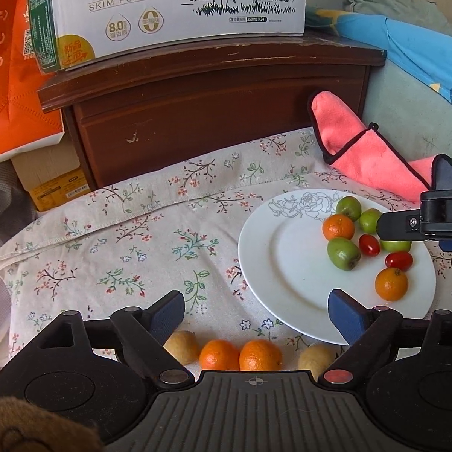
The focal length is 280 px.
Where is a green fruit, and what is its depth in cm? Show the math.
Position in the image: (343, 253)
Opposite edges: (332, 263), (353, 242)
Span in the image = √((353 - 332)² + (263 - 242)²) = 30 px
Real span ≈ 2.7 cm
Distance from the camera = focal length · real span / span in the image = 280 · 2.7 / 30 = 25.2 cm
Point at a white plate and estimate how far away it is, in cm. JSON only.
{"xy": [289, 271], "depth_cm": 26.0}
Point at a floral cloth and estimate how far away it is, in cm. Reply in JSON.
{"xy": [153, 234], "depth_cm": 30.0}
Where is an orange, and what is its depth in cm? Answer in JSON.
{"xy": [259, 355], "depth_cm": 17.7}
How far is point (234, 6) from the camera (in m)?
0.29
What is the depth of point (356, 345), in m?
0.07
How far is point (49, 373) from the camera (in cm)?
5.0
